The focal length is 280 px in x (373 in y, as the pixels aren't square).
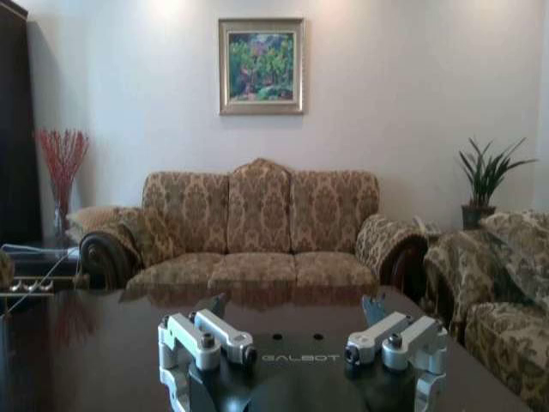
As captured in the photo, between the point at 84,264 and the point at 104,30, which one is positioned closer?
the point at 84,264

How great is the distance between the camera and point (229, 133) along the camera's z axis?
2698 mm

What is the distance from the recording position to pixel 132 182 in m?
2.739

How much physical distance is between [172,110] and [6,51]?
1416mm

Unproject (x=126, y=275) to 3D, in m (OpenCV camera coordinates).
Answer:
(-1.011, 0.322, 1.854)

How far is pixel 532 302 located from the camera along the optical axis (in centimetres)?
132.6

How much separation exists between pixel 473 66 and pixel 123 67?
334.7 cm

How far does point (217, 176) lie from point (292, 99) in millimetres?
893

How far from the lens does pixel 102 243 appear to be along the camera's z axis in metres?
1.832

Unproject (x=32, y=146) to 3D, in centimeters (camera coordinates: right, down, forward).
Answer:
(-236.7, -46.6, 266.1)

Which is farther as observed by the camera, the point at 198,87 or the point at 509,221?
the point at 198,87

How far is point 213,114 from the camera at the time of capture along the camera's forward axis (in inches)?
105.78

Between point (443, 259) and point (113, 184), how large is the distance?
9.338ft

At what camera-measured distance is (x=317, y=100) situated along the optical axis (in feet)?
8.746

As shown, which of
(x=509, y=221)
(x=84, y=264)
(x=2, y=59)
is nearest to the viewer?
(x=509, y=221)

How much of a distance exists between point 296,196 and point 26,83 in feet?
8.740

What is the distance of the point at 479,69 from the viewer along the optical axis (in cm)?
262.1

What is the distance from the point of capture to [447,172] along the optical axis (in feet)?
8.797

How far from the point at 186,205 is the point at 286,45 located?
1433 mm

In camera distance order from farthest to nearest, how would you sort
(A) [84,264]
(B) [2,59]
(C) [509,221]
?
(B) [2,59]
(A) [84,264]
(C) [509,221]

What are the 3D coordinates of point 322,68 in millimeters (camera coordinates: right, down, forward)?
(430, -1015, 2644)

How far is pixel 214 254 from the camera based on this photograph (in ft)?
7.527

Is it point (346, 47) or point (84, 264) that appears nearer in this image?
point (84, 264)
